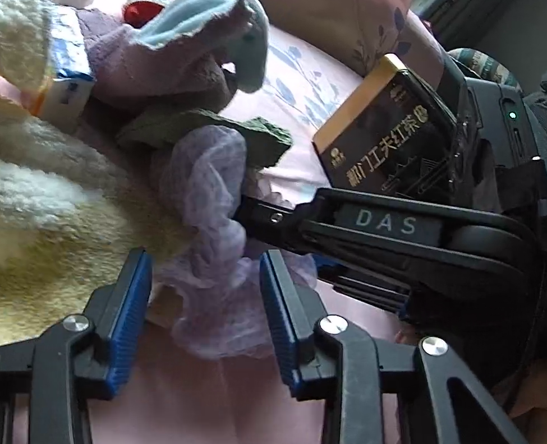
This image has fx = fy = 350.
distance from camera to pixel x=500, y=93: 123 millimeters
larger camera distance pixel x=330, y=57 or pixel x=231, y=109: pixel x=330, y=57
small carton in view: yes
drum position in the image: can't see any drum
